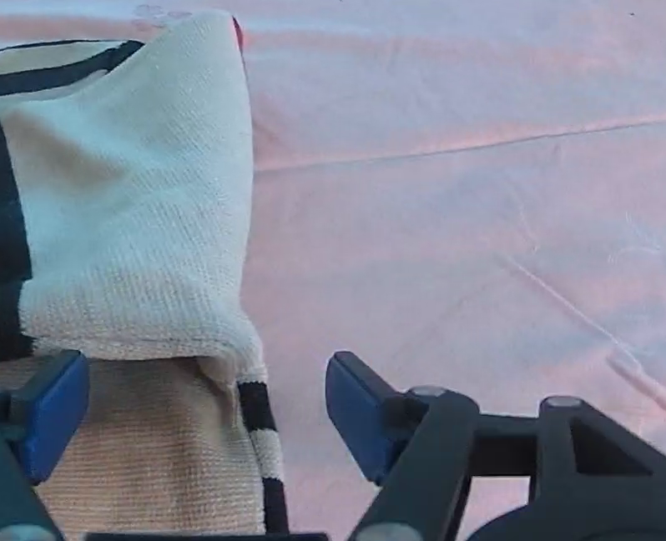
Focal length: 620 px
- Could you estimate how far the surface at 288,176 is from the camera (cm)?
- Approx. 26.4cm
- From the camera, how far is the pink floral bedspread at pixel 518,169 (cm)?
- Approx. 28.4cm
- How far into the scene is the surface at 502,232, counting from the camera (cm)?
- Approx. 25.5cm
